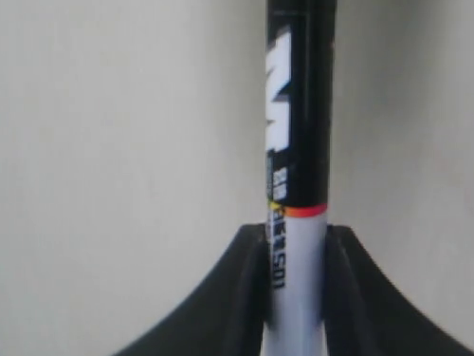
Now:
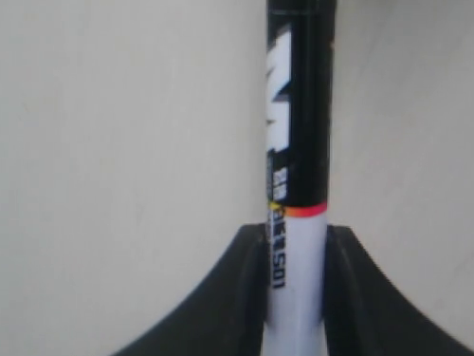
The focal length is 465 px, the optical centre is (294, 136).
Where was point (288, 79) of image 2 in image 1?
moved
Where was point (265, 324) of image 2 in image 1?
moved
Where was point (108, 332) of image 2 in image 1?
[168, 309]
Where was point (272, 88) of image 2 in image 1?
moved
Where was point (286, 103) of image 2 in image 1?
moved
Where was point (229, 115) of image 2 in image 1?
[199, 10]
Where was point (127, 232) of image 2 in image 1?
[154, 186]
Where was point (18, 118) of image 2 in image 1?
[43, 116]
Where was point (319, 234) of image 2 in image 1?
moved
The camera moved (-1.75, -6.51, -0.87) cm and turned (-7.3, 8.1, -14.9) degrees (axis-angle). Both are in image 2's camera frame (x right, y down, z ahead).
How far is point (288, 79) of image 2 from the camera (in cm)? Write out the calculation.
Same point in image 1: it moved, so can't triangulate
Depth by eye ≈ 8.8 cm
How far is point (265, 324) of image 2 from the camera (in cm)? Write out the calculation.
Same point in image 1: it moved, so can't triangulate
Depth by eye ≈ 10.5 cm
